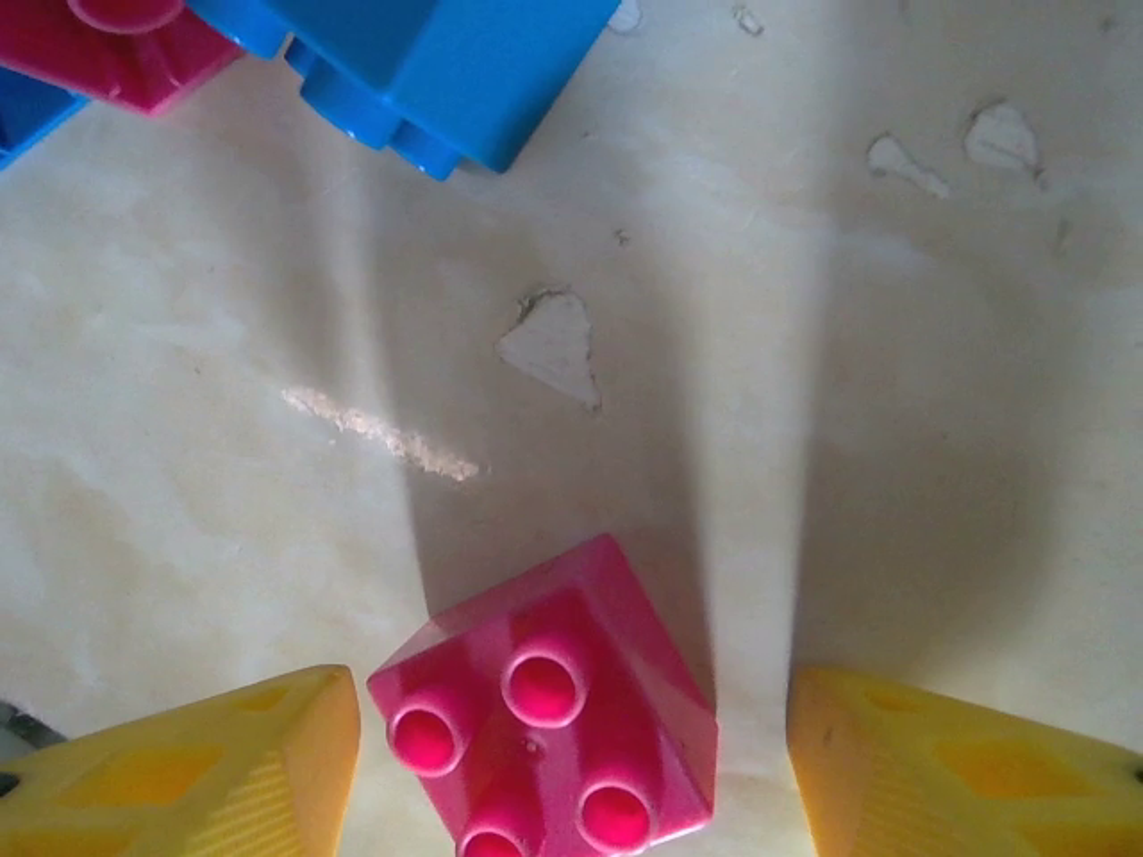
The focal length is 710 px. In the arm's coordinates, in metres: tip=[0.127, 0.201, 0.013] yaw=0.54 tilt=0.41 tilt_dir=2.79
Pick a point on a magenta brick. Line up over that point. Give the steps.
Magenta brick: pixel (545, 723)
Spot straight below the gripper: (576, 701)
Offset right in the picture ≈ 0.002 m
Offset up in the picture ≈ 0.008 m (as if seen from straight overhead; perspective puts the point's pixel below the landing spot)
Picture right, in the arm's axes = (cos(yaw), sin(yaw)) = (cos(0.54), sin(0.54)) = (0.858, 0.514)
Picture up, in the arm's axes = (-sin(yaw), cos(yaw)) = (-0.514, 0.858)
Move = offset right × picture right + offset up × picture up = 0.002 × (0.858, 0.514) + 0.008 × (-0.514, 0.858) = (-0.002, 0.008) m
Goal = tip + move = (0.127, 0.201) + (-0.002, 0.008) = (0.125, 0.209) m
Distance to move = √((-0.002)² + 0.008²) = 0.008 m
Lined up before moving (within 0.02 m)? 0.008 < 0.02, so yes
